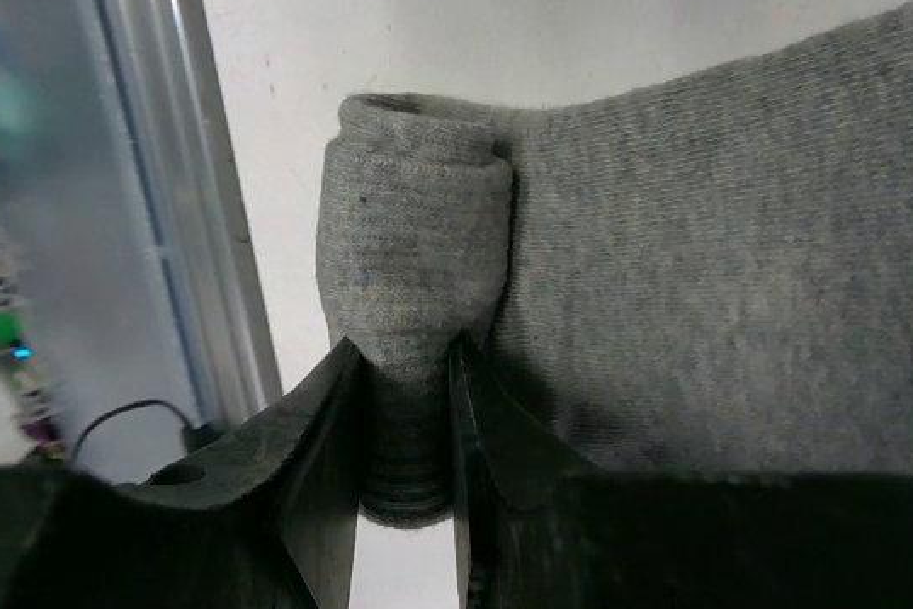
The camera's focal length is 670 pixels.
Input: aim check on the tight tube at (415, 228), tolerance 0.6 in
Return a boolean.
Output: false
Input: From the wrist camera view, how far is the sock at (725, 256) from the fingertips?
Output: about 7.1 cm
